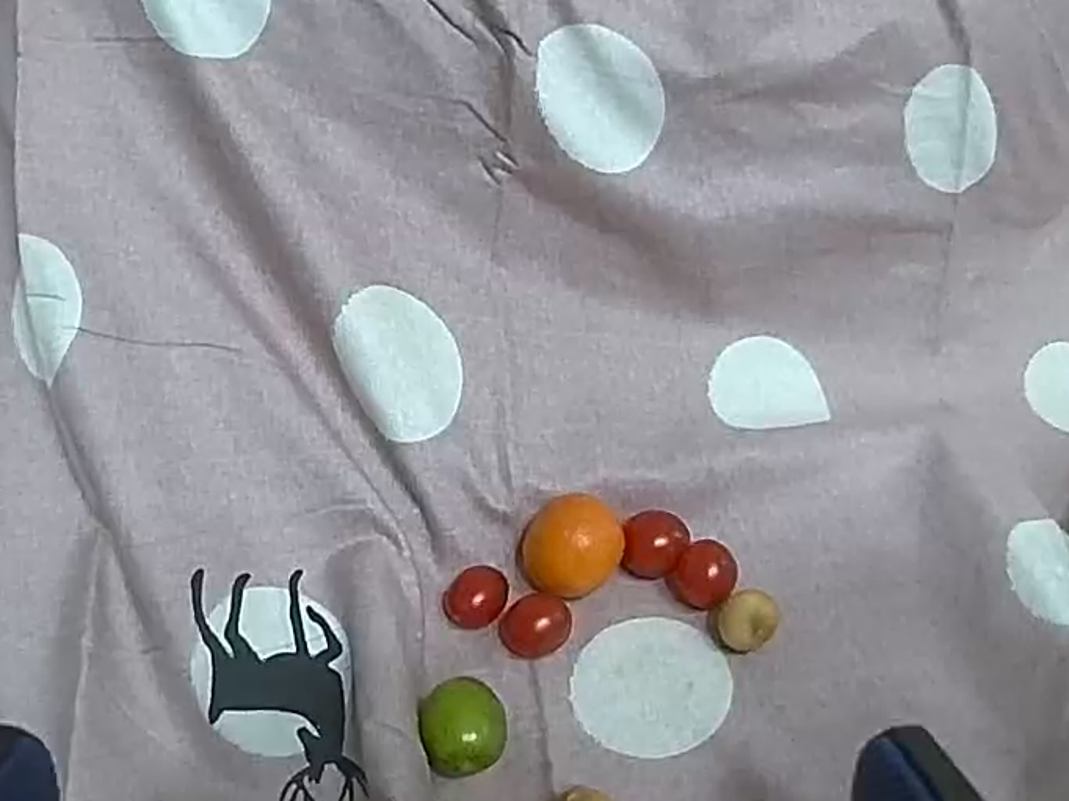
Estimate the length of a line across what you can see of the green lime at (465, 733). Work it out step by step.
True size ≈ 3.8 cm
Endpoints: (447, 680), (478, 772)
Size in the image = √((478 - 447)² + (772 - 680)²) = 97 px
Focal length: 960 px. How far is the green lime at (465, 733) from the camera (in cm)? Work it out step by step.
Distance from the camera = focal length × true size / size in the image = 960 × 3.8 / 97 = 37.6 cm
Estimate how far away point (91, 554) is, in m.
0.390
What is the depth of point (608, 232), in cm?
45.9
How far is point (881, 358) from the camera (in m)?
0.500
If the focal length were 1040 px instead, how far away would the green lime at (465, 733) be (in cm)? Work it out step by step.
Distance from the camera = focal length × true size / size in the image = 1040 × 3.8 / 97 = 40.7 cm
